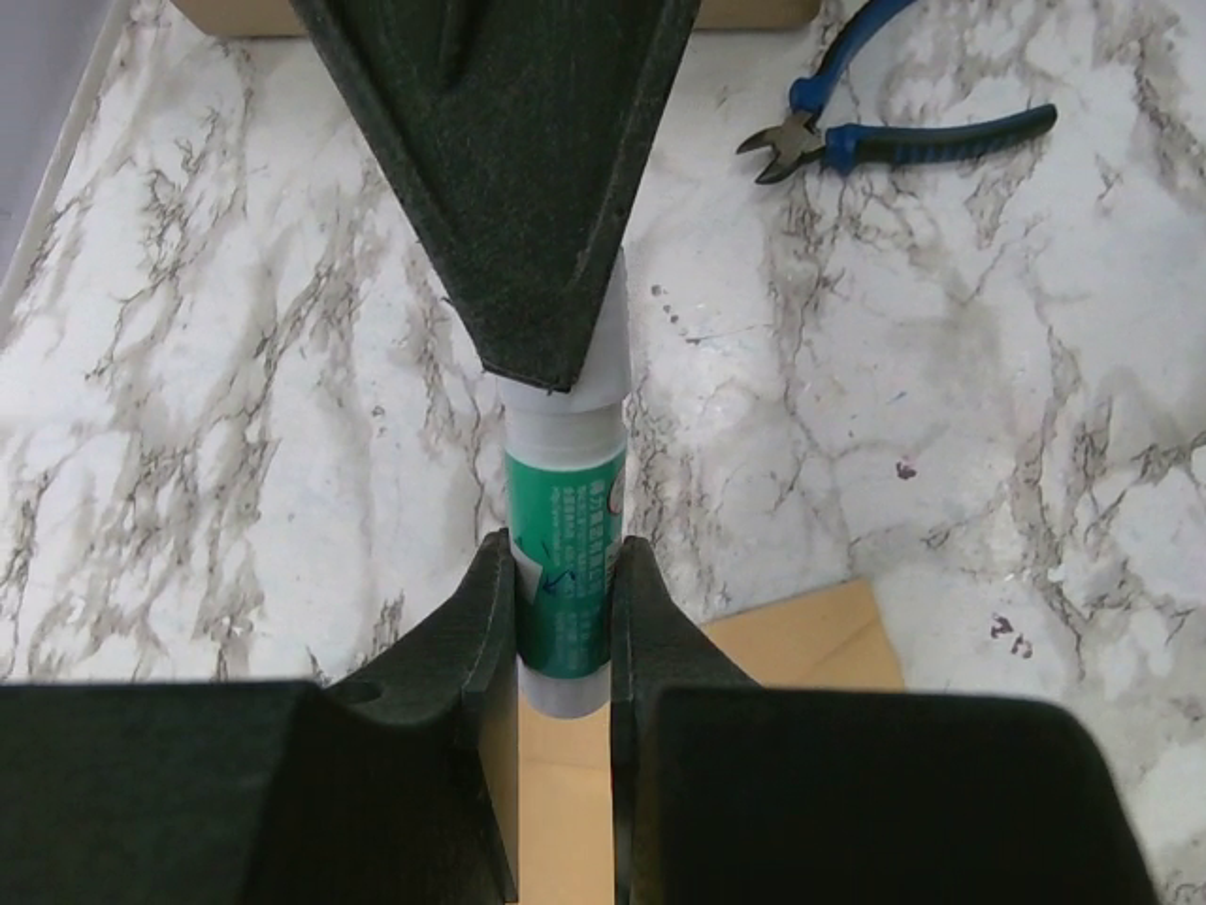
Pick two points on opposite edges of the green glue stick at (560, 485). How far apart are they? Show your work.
Real span ≈ 1.8 cm
Edges: (509, 485), (622, 485)
Span in pixels = 622 - 509 = 113 px
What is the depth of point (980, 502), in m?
0.337
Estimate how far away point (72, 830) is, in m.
0.030
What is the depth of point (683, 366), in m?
0.382
